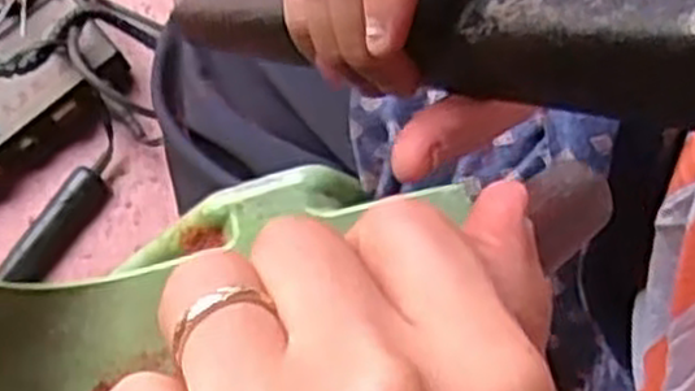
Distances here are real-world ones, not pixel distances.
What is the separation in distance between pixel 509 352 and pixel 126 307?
1.316 ft

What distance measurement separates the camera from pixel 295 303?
0.544 ft

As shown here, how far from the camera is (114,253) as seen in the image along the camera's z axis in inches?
31.24

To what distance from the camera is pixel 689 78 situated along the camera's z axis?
0.22m

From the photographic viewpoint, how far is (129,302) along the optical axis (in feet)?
1.75

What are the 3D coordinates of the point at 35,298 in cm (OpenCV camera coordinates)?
(-15.9, 5.2, 51.4)

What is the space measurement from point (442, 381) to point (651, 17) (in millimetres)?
110

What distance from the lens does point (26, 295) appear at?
0.51 metres

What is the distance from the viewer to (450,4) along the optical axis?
271 millimetres

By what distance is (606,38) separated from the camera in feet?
0.75

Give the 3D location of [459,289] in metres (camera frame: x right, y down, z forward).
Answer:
(0.019, 0.016, 0.170)

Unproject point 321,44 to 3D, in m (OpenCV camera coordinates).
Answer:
(-0.008, -0.045, 0.291)

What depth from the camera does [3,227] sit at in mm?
817

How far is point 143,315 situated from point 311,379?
0.40 meters

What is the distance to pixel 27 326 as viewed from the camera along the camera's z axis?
1.690ft
